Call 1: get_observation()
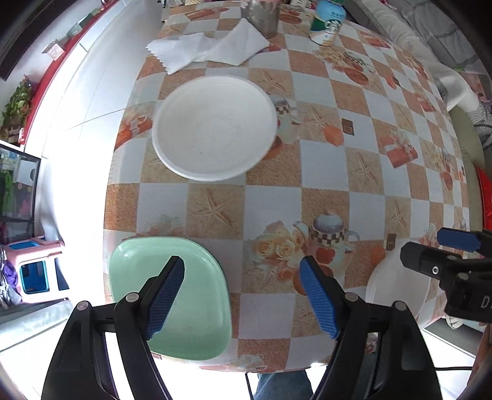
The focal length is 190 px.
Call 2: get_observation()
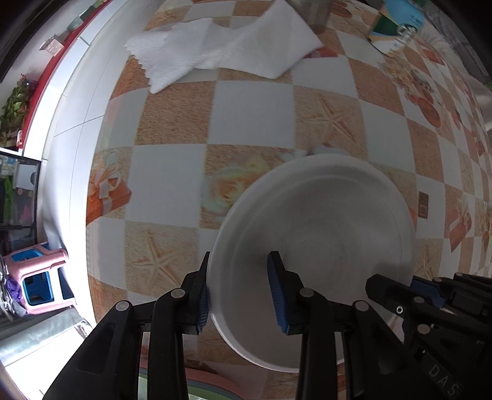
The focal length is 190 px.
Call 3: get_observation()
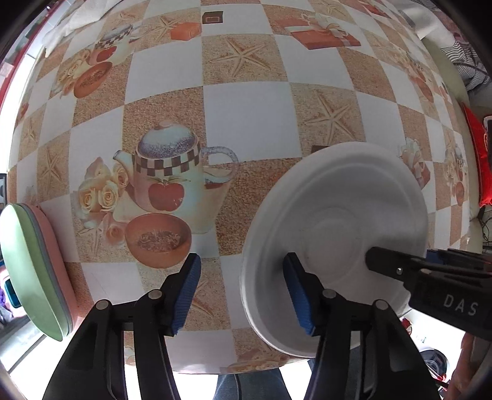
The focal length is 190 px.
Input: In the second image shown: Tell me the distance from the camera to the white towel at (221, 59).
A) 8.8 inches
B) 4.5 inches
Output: B
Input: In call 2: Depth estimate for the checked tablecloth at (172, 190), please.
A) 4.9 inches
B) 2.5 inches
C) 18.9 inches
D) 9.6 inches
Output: A
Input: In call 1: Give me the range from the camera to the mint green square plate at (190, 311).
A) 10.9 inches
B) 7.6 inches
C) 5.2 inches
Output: B
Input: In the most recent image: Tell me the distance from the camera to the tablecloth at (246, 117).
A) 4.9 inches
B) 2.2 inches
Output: A
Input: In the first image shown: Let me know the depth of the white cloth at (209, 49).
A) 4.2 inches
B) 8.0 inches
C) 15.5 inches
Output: B
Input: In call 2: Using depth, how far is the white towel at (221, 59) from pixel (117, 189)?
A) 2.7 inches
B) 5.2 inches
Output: B
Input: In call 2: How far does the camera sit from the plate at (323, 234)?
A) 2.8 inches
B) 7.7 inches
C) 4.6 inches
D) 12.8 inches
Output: C
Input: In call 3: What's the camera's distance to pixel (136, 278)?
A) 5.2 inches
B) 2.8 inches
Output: A
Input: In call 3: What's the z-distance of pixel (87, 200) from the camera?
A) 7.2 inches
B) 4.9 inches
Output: B
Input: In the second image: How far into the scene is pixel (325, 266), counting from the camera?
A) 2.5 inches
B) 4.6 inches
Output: B
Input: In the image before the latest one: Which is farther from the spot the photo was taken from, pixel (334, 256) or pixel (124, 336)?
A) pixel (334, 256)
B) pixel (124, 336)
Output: A
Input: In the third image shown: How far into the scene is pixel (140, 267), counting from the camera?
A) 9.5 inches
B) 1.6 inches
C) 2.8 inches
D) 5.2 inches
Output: D
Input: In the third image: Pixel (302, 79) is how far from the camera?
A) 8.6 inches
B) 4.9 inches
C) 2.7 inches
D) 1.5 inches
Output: B
